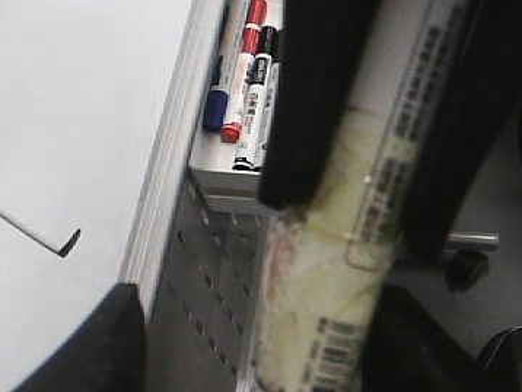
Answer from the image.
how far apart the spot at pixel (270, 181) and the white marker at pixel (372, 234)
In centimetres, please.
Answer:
1.6
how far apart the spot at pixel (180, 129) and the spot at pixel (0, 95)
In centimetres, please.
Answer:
9.2
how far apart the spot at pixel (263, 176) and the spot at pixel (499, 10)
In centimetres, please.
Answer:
4.0
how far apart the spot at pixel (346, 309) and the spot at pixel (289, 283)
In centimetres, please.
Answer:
0.9
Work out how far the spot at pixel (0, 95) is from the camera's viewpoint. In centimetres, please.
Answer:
31.7
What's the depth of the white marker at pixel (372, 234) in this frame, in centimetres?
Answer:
10.2
